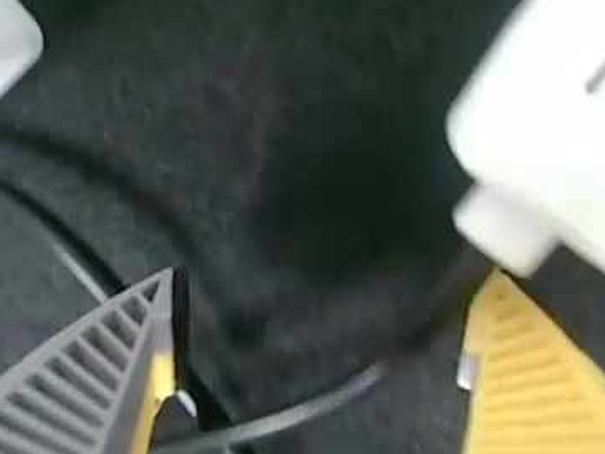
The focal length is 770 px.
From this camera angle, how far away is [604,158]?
0.095 m

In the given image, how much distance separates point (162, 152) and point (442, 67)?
4.8 cm

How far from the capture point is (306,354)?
134 millimetres

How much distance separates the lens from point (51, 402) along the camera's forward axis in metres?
0.094

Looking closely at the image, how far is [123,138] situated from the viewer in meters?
0.130

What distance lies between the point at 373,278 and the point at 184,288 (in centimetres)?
3.1

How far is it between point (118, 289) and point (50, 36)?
0.046 m

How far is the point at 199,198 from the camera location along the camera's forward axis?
0.130m

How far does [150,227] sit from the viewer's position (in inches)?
5.26

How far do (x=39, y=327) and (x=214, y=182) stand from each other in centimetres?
4.8

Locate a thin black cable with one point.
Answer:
(276, 420)

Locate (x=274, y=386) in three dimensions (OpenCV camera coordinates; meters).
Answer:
(-0.005, 0.028, 0.138)

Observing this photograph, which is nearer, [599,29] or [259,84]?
[599,29]

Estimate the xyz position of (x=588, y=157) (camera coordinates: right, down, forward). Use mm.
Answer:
(33, -8, 95)

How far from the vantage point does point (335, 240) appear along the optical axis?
0.127 m

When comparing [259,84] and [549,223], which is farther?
[259,84]

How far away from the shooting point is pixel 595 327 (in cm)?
12.2

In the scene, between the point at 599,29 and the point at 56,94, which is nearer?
the point at 599,29
